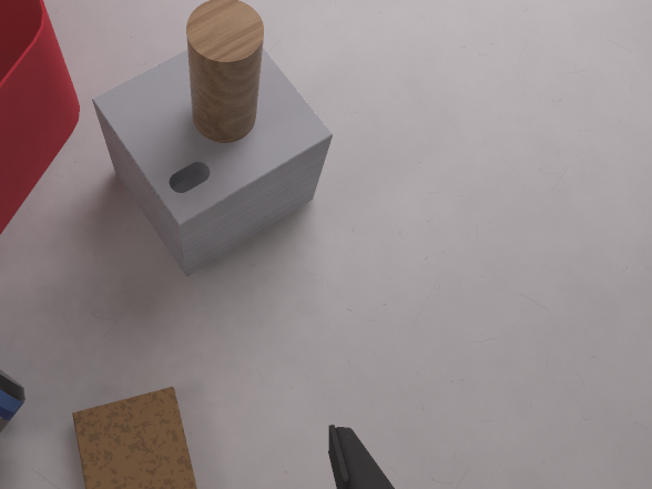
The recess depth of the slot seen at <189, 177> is 0.012 m.
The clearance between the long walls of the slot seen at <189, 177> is 0.011 m.
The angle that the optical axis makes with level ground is 68°.
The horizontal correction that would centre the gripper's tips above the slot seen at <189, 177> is 0.129 m.
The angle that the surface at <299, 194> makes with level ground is 90°.
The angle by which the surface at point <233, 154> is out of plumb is 90°.
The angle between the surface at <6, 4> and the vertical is 0°.
